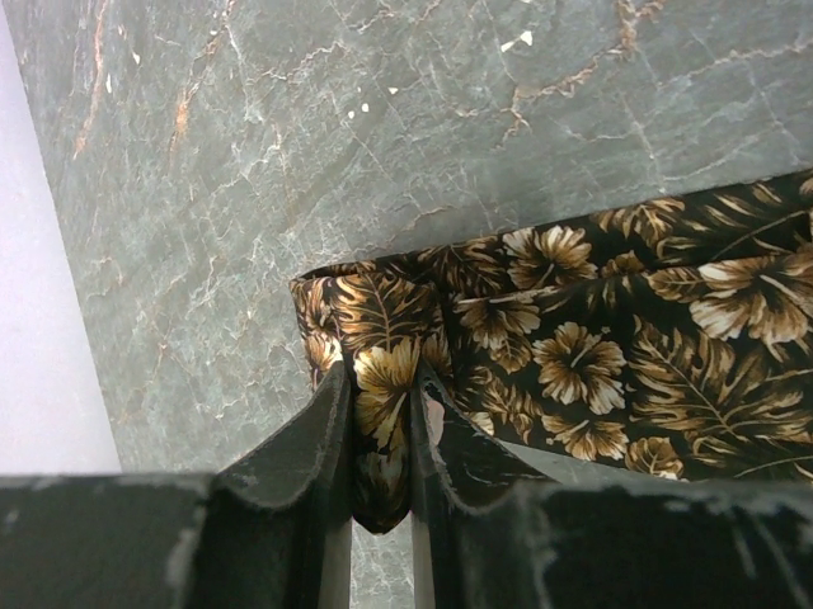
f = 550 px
Horizontally, the fabric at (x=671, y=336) is offset from the gripper to the right.
